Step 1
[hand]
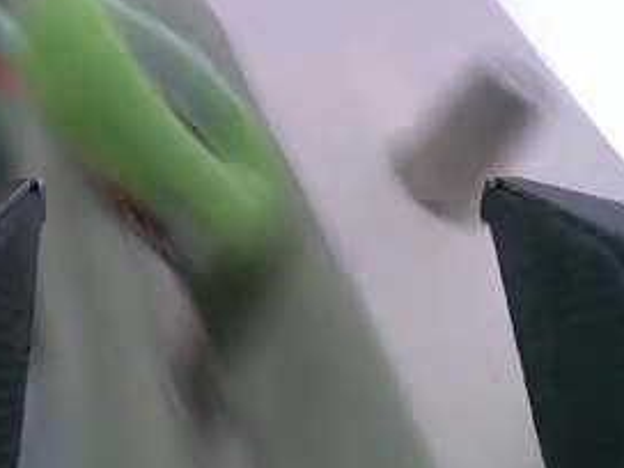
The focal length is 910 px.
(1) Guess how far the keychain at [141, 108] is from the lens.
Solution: 6.8 inches
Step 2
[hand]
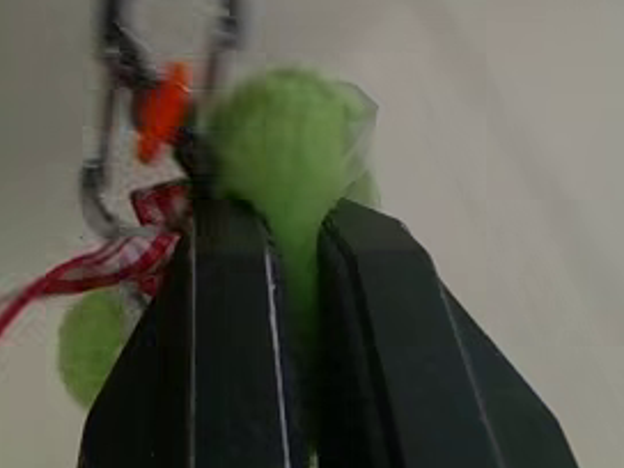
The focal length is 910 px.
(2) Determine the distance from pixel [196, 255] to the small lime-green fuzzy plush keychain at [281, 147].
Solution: 0.7 inches
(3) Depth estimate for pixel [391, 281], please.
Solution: 3.0 inches
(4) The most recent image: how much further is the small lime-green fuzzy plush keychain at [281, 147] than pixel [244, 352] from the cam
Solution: 0.8 inches
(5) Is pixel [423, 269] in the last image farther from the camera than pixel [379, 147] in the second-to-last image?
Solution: no
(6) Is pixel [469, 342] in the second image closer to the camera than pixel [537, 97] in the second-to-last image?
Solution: yes
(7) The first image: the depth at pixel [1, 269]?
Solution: 3.2 inches
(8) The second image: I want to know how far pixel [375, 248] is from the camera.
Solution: 3.2 inches
